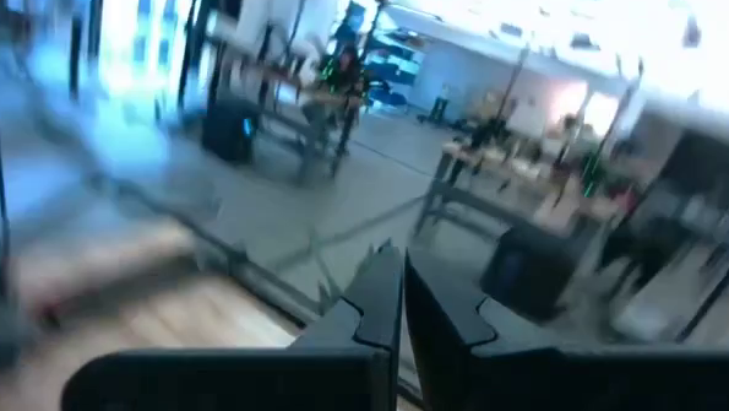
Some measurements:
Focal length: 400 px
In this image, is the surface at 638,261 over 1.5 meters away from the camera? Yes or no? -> Yes
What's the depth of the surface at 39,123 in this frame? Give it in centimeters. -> Approx. 303.6 centimeters
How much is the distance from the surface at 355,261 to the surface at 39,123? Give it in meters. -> Approx. 2.648 meters
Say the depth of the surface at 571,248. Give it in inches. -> Approx. 102.1 inches
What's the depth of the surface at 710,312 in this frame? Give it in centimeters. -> Approx. 279.6 centimeters
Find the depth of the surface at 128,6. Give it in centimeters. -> Approx. 364.0 centimeters
